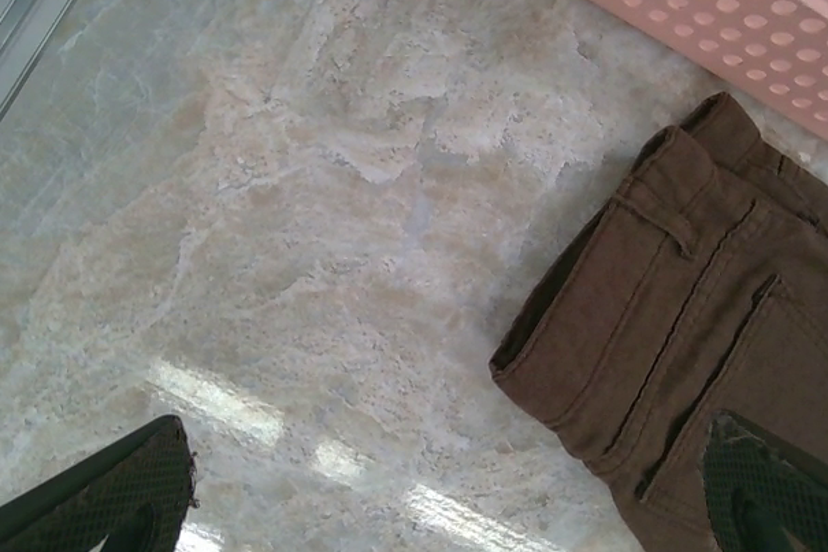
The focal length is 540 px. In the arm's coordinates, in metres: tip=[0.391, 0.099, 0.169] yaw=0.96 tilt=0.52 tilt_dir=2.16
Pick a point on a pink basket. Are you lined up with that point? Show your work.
Pink basket: pixel (768, 6)
Where the gripper would land: (375, 333)
Error right in the image ≈ 0.156 m
Error up in the image ≈ 0.137 m
Image right, in the arm's axes = (cos(yaw), sin(yaw)) = (cos(0.96), sin(0.96)) = (0.574, 0.819)
Image up, in the arm's axes = (-sin(yaw), cos(yaw)) = (-0.819, 0.574)
Move = error right · image right + error up · image up = 0.156 · (0.574, 0.819) + 0.137 · (-0.819, 0.574) = (-0.023, 0.206) m
Target = tip + move = (0.391, 0.099) + (-0.023, 0.206) = (0.368, 0.305) m
Length of the move = √((-0.023)² + 0.206²) = 0.207 m
Lined up (within 0.02 m)? 0.207 ≥ 0.02, so no
